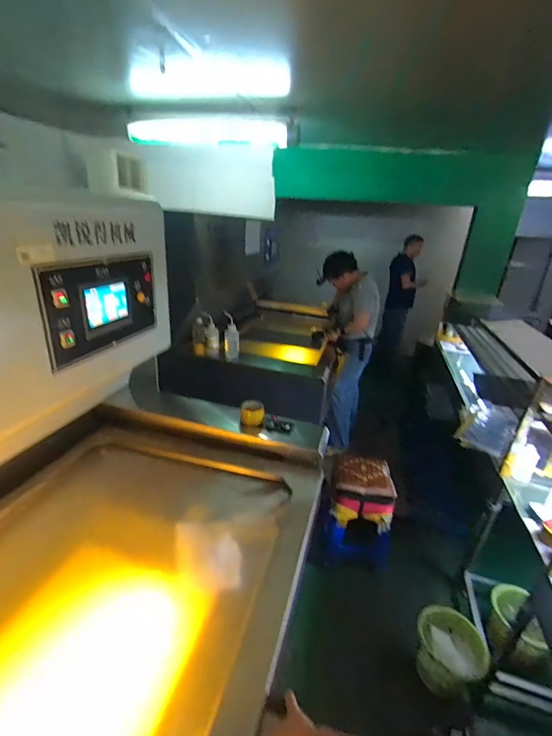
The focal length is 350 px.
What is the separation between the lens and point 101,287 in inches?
35.90

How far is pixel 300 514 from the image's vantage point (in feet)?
3.415

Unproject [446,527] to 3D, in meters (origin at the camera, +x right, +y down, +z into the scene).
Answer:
(0.893, 0.837, 1.814)

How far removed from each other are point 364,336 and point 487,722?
6.230ft

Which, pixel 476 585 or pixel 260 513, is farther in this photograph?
pixel 476 585

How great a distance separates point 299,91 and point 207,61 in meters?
0.535

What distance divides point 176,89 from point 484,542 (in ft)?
10.036

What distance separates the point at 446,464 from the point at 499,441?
28.4cm

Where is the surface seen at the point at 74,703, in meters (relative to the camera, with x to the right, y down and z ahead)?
(-0.470, 0.782, 0.806)

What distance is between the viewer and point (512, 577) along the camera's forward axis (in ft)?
5.108

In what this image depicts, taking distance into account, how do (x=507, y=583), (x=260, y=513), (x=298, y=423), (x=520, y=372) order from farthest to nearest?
(x=520, y=372) > (x=507, y=583) > (x=298, y=423) > (x=260, y=513)

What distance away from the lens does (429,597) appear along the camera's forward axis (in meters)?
1.745

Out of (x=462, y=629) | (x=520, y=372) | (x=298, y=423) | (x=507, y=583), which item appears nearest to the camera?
(x=298, y=423)

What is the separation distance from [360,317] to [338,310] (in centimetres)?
22.9

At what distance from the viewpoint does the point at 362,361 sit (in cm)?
243.7

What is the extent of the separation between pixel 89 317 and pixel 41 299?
13.9 centimetres

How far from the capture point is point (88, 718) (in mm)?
802

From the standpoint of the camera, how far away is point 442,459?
1765mm

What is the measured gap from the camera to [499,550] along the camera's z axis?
62.76 inches

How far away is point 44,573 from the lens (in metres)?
0.901

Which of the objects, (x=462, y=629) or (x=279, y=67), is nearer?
(x=462, y=629)

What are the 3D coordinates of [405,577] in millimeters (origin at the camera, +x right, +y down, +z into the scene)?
(660, 1068, 1757)

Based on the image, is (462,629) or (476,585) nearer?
(462,629)
